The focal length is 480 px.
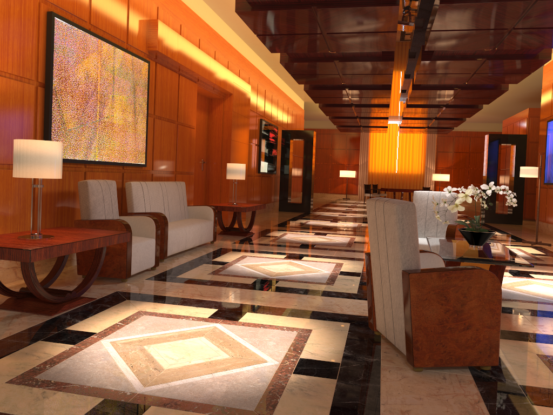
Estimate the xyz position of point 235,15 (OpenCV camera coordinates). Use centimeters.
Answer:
(-80, -337, 934)

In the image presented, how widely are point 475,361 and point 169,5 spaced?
6505 millimetres

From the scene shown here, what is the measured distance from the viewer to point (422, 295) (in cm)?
265

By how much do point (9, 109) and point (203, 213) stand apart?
11.4ft

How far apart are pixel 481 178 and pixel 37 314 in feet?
79.0

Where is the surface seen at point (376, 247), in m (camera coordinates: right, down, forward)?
(0.65, 0.38, 3.12)

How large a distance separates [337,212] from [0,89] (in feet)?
40.1

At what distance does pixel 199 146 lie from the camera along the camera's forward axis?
962cm

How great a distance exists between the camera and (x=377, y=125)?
19.1 m

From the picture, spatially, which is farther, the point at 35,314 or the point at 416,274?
the point at 35,314

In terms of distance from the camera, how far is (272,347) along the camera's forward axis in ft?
9.90

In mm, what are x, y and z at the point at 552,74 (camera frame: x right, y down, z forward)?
(6313, -2593, 10936)

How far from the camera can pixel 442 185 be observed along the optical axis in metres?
24.7

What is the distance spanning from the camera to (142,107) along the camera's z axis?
645 centimetres

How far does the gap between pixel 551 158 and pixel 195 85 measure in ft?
25.8

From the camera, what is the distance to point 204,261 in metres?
5.87

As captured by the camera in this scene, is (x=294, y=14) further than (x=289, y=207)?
No

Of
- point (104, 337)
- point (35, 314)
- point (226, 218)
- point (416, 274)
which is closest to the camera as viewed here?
point (416, 274)

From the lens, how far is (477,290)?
270 centimetres

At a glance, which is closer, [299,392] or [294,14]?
[299,392]

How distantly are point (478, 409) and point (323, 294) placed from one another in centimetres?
222

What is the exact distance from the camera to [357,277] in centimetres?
527

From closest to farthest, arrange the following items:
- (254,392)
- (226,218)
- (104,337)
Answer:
(254,392) < (104,337) < (226,218)
